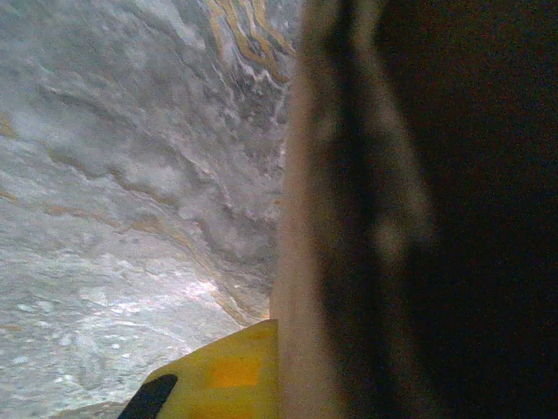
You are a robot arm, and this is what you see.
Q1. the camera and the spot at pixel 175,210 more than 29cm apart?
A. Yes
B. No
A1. B.

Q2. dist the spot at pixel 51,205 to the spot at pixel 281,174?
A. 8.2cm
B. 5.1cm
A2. A.

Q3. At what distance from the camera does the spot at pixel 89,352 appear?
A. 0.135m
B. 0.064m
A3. A.

